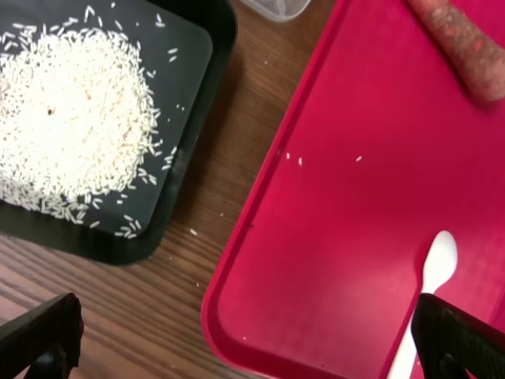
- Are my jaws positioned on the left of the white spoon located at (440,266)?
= Yes
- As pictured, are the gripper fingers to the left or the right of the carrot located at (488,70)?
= left
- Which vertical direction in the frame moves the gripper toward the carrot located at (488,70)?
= up
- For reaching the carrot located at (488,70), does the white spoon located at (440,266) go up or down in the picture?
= up
